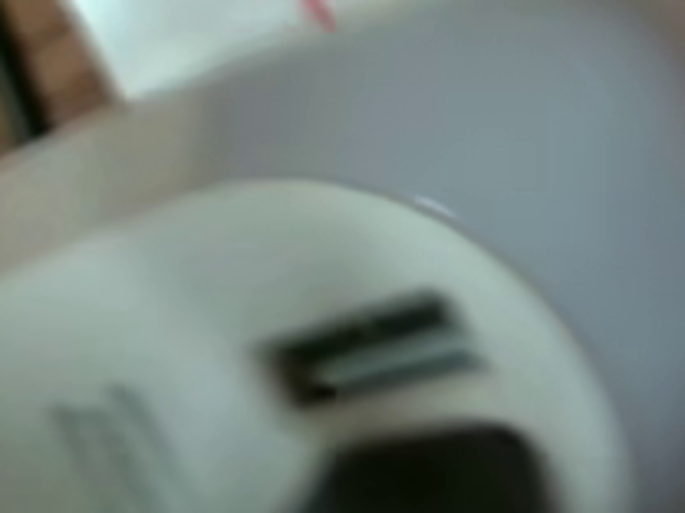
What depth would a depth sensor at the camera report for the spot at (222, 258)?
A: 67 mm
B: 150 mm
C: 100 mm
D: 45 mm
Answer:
A: 67 mm
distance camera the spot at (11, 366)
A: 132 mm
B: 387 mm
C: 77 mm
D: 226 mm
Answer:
C: 77 mm
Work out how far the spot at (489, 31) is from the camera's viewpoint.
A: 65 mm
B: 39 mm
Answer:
A: 65 mm
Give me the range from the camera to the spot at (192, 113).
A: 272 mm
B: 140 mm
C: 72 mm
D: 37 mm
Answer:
C: 72 mm
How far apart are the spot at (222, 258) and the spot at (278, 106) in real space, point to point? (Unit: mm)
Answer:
10 mm
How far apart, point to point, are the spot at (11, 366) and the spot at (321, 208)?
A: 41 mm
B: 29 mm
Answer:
B: 29 mm
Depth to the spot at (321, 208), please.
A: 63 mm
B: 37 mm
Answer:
A: 63 mm
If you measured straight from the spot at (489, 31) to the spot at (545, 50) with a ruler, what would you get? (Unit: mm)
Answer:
3 mm
